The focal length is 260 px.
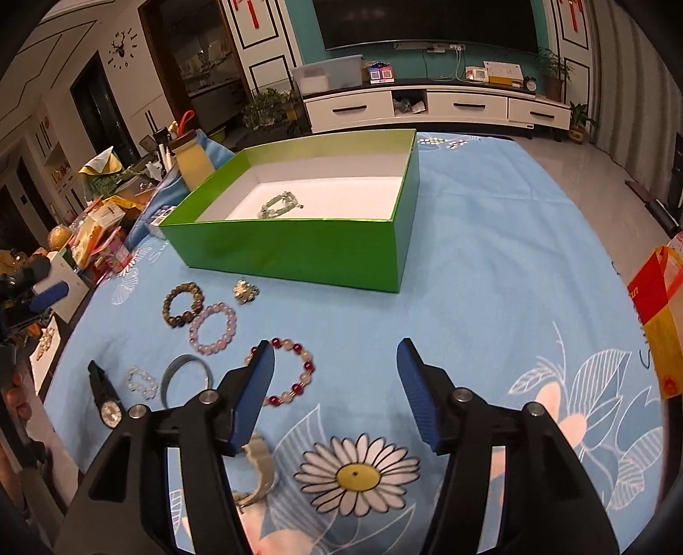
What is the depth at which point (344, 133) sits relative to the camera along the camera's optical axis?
0.312 metres

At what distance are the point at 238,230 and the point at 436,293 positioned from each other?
0.175 m

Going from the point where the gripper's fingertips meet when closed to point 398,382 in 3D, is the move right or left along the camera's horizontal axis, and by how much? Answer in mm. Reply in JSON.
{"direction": "right", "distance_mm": 40}

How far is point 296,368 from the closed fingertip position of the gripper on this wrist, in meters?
0.073

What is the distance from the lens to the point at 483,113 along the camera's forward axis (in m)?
1.336

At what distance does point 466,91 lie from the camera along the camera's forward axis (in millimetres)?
1259

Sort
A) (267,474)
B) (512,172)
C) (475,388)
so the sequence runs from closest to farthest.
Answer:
1. (267,474)
2. (475,388)
3. (512,172)

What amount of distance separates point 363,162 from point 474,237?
0.605ft

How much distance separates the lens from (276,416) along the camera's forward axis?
0.163 metres

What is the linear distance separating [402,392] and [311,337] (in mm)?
83

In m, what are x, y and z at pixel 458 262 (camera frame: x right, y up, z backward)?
(0.110, 0.014, -0.221)

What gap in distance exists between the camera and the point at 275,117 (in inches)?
67.43

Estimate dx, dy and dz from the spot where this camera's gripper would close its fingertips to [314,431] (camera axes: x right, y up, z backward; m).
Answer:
(-0.016, -0.065, -0.022)

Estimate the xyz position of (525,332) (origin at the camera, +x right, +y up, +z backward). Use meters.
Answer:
(0.144, -0.042, -0.160)

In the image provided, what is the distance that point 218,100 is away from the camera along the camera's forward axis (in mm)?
2586

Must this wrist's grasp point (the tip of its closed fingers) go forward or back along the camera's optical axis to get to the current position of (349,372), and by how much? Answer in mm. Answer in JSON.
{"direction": "forward", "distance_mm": 48}

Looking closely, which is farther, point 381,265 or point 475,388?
point 381,265

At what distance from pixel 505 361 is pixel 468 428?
0.125 m

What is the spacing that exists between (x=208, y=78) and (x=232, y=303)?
14.469 feet

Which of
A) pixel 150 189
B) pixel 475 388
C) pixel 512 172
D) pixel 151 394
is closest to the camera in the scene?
pixel 475 388

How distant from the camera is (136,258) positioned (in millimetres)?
368

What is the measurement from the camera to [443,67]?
1367mm

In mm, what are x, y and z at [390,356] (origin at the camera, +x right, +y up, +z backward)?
(37, -56, -178)

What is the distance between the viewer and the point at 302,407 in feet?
0.543

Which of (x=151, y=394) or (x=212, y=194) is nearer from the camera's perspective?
(x=151, y=394)

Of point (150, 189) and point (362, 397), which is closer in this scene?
point (362, 397)

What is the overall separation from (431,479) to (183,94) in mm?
3109
